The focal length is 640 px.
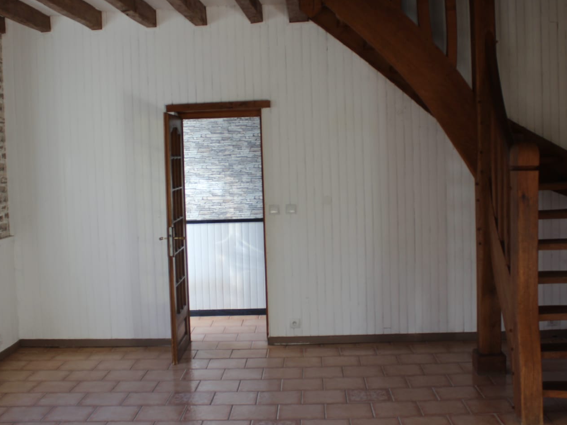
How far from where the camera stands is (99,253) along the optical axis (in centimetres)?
629

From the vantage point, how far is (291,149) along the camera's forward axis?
19.9 feet

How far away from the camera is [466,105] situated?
4.91 m

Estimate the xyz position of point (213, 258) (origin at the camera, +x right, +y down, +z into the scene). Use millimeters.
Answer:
(-850, 553, 7704)

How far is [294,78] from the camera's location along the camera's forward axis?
5.99 metres

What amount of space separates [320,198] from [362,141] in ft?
2.17

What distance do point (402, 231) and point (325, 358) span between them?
1400mm

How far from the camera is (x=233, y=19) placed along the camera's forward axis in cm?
600

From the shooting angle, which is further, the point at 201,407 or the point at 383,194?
the point at 383,194

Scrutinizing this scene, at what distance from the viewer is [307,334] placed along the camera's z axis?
620 cm

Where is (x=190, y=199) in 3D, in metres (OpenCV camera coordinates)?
(-1.15, -0.16, 7.83)

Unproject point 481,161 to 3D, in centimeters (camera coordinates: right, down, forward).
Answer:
(155, -40, 496)

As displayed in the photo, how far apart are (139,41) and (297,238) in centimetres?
243

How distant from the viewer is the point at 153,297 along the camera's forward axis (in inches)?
248

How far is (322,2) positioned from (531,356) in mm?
3092

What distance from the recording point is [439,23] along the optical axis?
19.1ft

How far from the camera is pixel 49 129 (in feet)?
20.4

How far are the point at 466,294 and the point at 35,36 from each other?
15.8ft

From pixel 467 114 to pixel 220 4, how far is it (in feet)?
8.36

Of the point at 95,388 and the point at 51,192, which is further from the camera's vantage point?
the point at 51,192
